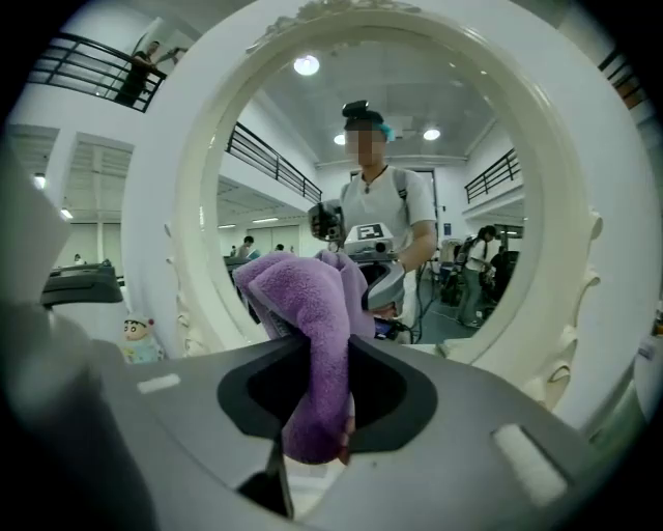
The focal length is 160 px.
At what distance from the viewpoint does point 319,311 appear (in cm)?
9.7

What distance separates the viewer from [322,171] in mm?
5821

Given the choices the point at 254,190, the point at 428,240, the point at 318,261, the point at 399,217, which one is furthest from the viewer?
the point at 254,190

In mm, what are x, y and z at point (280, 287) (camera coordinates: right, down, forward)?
(-35, 19, 104)

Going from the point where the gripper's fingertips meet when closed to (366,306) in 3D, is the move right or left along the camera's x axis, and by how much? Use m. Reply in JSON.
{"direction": "right", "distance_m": 0.043}

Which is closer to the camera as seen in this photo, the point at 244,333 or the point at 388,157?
the point at 244,333

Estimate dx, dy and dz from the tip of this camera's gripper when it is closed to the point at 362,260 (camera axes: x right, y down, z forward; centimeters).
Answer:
(5.7, -5.3, 13.9)

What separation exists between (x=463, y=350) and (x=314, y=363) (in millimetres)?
591

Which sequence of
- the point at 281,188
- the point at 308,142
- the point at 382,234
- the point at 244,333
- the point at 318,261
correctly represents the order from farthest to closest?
the point at 308,142 > the point at 281,188 > the point at 382,234 > the point at 244,333 > the point at 318,261

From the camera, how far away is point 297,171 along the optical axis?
438.6 centimetres

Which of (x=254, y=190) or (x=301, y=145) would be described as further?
(x=301, y=145)

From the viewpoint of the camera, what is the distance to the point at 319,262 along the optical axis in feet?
0.376

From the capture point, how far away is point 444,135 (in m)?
3.528

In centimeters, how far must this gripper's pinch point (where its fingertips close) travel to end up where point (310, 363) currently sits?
2.2

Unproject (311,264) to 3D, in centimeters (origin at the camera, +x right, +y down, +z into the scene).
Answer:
(-1.4, 0.3, 11.1)

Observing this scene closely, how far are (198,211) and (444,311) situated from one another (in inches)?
143.81

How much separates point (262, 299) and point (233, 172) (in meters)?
3.288

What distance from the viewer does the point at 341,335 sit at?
0.313 ft

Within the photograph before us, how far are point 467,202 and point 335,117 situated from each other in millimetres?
5341

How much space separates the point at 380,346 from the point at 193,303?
26.4cm

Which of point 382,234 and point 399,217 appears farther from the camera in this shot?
point 399,217

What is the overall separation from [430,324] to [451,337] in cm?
46.5

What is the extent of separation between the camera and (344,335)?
3.79 inches

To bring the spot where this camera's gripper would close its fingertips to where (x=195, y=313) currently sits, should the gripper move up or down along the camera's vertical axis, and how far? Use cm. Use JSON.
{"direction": "down", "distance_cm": 3.0}

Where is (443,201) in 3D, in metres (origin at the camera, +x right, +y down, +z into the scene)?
(4.167, -2.168, 4.816)

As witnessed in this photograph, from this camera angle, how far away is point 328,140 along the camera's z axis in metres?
4.405

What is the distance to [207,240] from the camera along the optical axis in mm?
216
